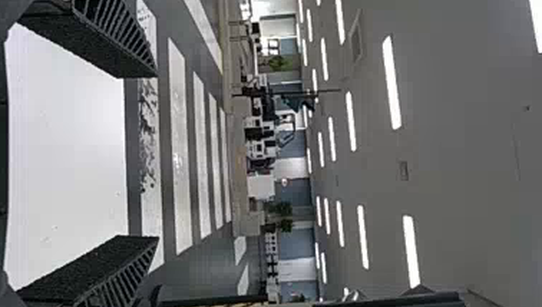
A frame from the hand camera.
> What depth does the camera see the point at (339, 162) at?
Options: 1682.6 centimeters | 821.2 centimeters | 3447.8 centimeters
821.2 centimeters
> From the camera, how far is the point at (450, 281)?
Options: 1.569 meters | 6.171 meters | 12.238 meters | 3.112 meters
3.112 meters
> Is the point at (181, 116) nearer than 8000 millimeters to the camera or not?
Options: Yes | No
Yes
